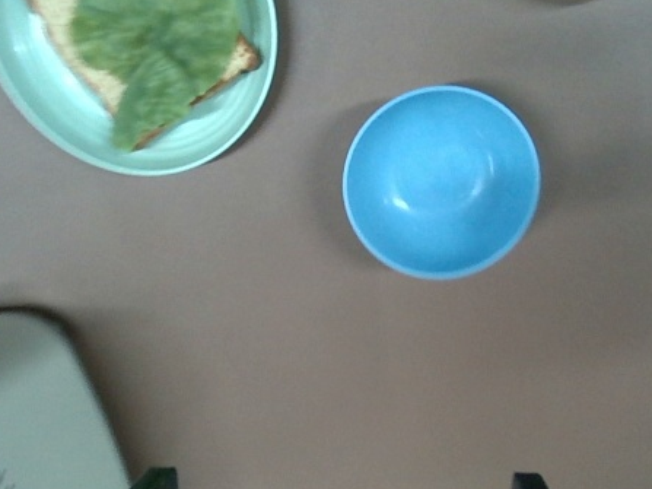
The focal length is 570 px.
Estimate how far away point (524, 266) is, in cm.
47.2
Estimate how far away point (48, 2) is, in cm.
37.2
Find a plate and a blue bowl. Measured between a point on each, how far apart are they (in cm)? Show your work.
Plate: at (50, 97), depth ~ 40.1 cm
Blue bowl: at (442, 177), depth ~ 42.9 cm
Difference in the image plane ~ 28.8 cm
Depth difference = 42.9 - 40.1 = 2.8 cm
Total distance = sqrt(difference in the image plane**2 + depth difference**2) = sqrt(28.8**2 + 2.8**2) = 28.9 cm
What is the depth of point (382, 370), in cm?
51.0
